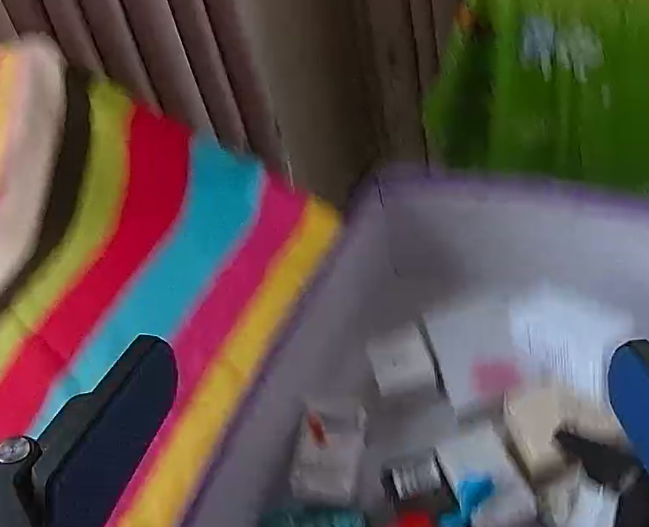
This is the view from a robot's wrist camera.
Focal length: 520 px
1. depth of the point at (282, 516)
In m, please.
Estimated at 0.320 m.
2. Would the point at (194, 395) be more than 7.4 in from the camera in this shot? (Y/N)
Y
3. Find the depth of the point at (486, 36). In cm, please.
Estimated at 50.6 cm.
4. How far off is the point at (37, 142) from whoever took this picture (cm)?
It's 43.7 cm away.
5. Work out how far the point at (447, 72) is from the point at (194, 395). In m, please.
About 0.438 m apart.
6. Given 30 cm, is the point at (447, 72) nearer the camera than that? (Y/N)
N
